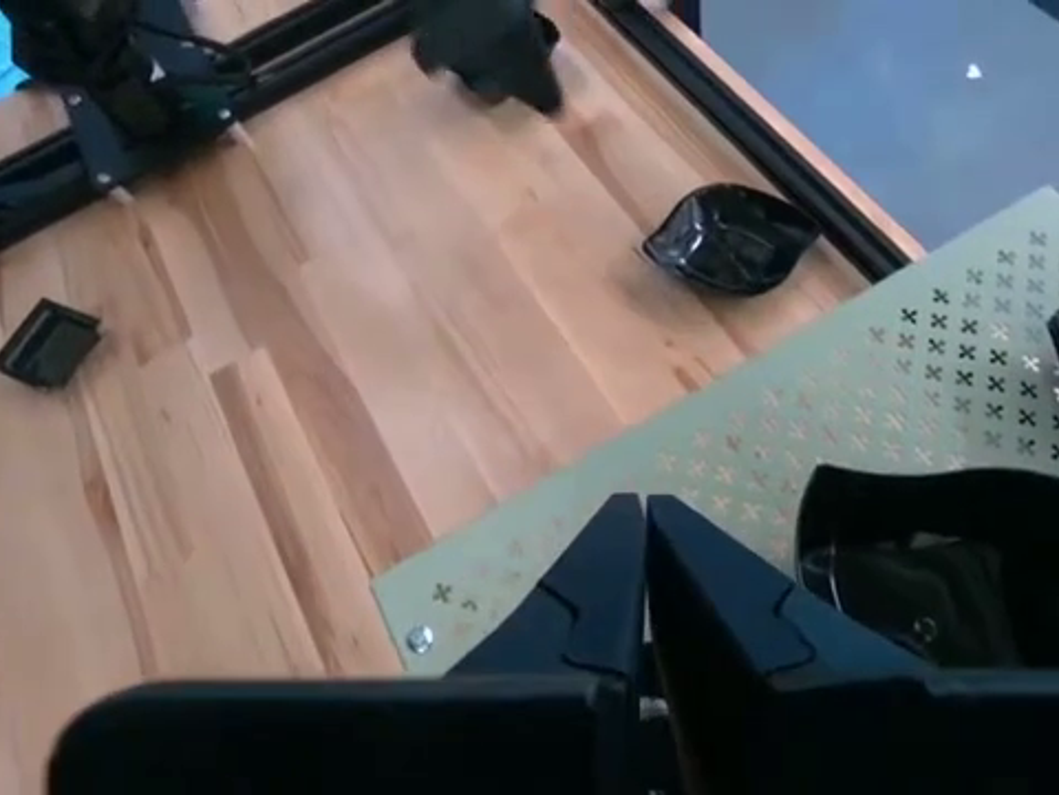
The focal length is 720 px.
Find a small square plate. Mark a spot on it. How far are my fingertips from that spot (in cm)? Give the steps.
Where the fingertips would meet: pixel (653, 520), depth ≈ 10.9 cm
Small square plate: pixel (45, 341), depth ≈ 51.4 cm
Forward = object depth − fingertip depth = 51.4 − 10.9 = 40.5 cm
Right of the fingertips ≈ -40.3 cm
Down from the fingertips ≈ -6.0 cm
Distance = √(forward² + right² + down²) = √(40.5² + (-40.3)² + (-6.0)²) = 57.4 cm
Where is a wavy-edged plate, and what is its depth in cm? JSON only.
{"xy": [965, 564], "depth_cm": 22.9}
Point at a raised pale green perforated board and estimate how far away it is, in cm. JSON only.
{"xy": [746, 464], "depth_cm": 26.2}
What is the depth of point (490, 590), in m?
0.256
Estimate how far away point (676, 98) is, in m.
0.546
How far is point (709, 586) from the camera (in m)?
0.074
